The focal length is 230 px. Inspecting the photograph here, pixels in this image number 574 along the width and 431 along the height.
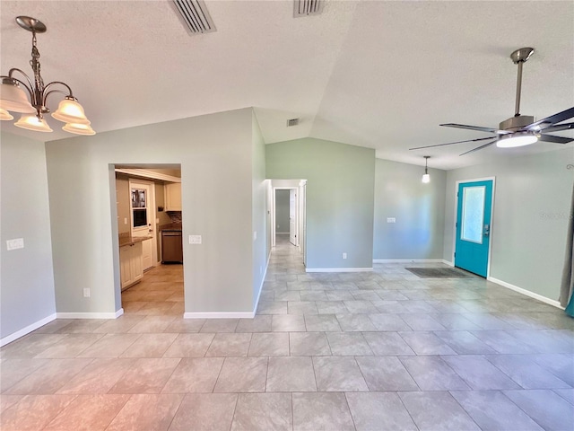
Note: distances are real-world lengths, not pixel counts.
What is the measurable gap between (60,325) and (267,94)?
13.1 feet

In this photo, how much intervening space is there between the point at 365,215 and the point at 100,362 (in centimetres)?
497

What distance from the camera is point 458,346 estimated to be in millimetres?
2637

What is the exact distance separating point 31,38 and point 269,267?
16.9ft

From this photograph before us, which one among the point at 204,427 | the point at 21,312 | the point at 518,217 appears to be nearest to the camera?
the point at 204,427

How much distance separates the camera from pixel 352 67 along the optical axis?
2.34 m

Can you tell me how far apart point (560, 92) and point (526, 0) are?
1.44 m

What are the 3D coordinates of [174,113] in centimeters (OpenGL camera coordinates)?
(-142, 128, -294)

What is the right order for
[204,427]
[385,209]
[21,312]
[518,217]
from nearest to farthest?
1. [204,427]
2. [21,312]
3. [518,217]
4. [385,209]

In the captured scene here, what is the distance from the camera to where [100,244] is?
10.5 ft

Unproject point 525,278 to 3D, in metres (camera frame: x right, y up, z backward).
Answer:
(4.21, -1.12, -4.13)

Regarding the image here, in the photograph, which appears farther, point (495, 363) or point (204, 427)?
point (495, 363)

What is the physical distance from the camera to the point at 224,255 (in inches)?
127

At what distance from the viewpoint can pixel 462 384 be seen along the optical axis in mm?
2078

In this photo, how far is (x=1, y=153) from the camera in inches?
102

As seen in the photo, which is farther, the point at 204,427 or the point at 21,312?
the point at 21,312

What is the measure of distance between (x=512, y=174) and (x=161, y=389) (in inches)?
246

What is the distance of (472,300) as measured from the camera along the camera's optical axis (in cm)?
387

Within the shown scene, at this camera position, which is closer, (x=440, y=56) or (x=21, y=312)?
(x=440, y=56)

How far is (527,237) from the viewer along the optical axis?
161 inches

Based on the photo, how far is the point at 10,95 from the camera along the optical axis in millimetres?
1305

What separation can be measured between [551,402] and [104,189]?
5.11m

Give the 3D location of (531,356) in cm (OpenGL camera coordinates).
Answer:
(256, -148, -245)
